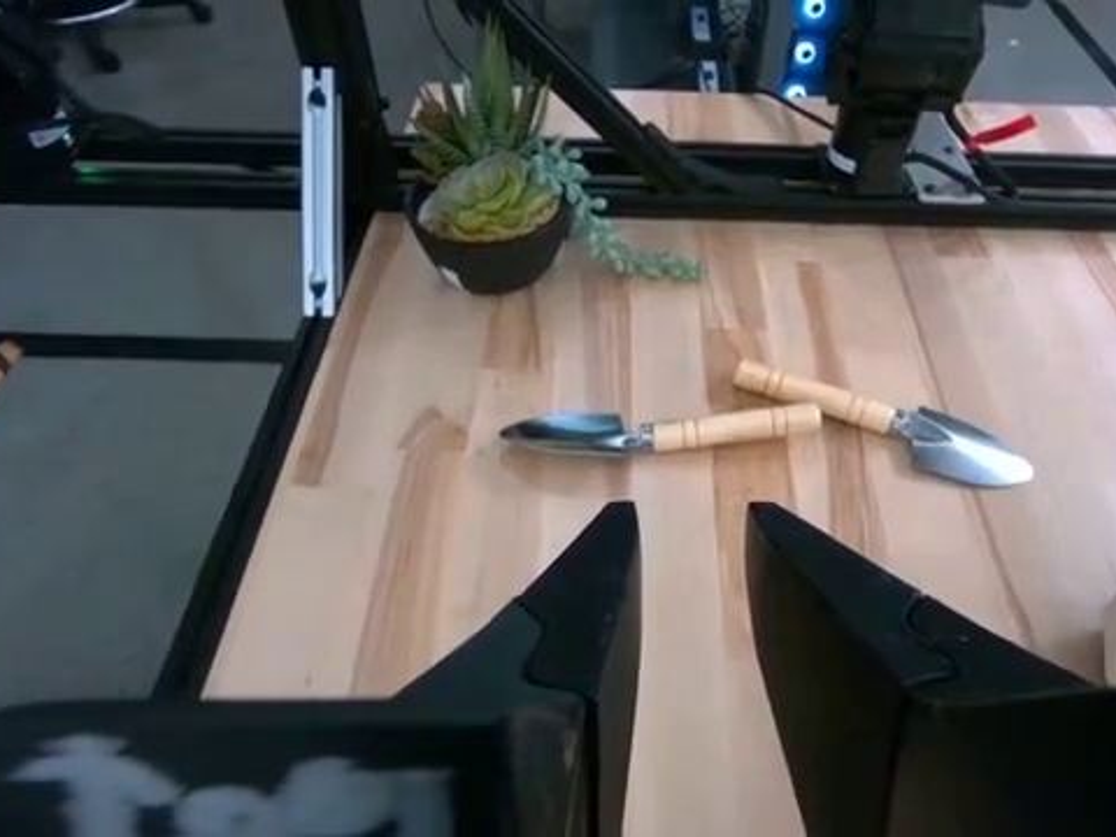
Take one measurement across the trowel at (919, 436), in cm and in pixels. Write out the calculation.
Real span ≈ 16.9 cm
Edge pixels: (741, 365), (1028, 480)
Apparent span = √((1028 − 741)² + (480 − 365)²) = 309 px
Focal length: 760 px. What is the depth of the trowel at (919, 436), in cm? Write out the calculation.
Depth = focal length × real span / apparent span = 760 × 16.9 / 309 = 41.6 cm
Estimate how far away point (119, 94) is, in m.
2.205
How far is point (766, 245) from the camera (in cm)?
53.6
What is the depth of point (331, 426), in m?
0.420
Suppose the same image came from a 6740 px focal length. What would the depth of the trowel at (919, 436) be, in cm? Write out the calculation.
Depth = focal length × real span / apparent span = 6740 × 16.9 / 309 = 368.6 cm
